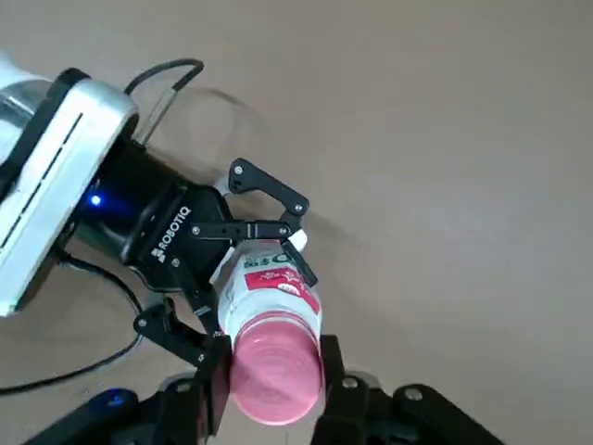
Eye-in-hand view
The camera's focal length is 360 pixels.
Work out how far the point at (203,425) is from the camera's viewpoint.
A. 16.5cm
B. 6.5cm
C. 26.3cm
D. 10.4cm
D
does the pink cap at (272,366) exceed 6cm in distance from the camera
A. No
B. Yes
B
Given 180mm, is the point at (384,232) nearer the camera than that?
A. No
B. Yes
A
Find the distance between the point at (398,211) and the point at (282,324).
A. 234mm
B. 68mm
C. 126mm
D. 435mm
A
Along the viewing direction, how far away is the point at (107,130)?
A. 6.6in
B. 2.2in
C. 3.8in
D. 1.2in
A
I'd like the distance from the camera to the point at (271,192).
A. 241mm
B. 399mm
A
